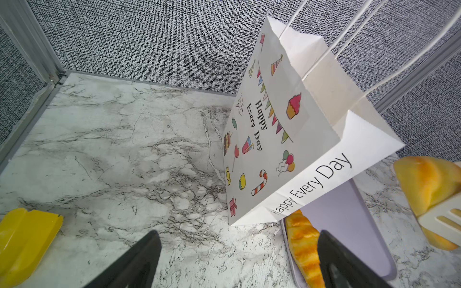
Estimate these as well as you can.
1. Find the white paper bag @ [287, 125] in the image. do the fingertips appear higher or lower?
lower
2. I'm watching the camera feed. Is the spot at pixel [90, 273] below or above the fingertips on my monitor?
below
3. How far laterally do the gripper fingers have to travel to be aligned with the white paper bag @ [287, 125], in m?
right by 0.052 m
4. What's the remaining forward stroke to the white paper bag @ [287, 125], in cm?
9.2 cm
